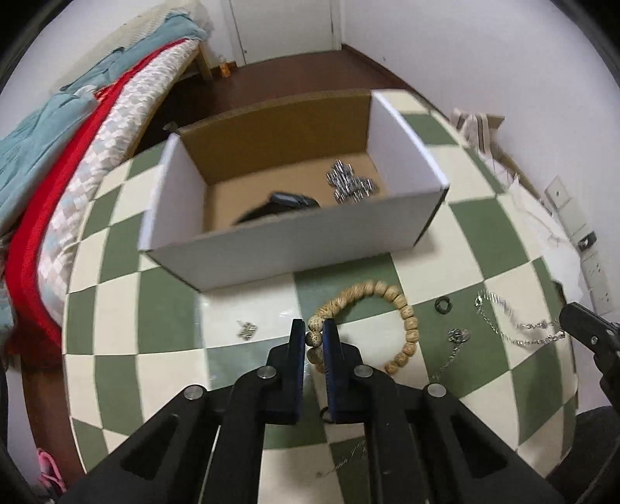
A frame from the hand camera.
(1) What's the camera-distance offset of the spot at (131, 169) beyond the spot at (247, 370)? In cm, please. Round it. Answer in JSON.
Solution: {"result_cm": 12}
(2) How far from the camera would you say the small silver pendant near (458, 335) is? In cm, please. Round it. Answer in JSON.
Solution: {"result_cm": 15}
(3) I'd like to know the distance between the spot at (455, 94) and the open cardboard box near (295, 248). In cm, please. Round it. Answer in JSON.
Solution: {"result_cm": 113}
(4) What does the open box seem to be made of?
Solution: Cardboard
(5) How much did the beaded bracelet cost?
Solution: I can't tell its price from the photo.
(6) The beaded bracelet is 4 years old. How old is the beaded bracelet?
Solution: 4 years old
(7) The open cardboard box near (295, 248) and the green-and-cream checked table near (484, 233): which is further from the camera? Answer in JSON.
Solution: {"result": "green-and-cream checked table"}
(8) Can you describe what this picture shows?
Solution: A gripper reaches over a checked table holding jewellery and an open box, with a bed and a door in the background.
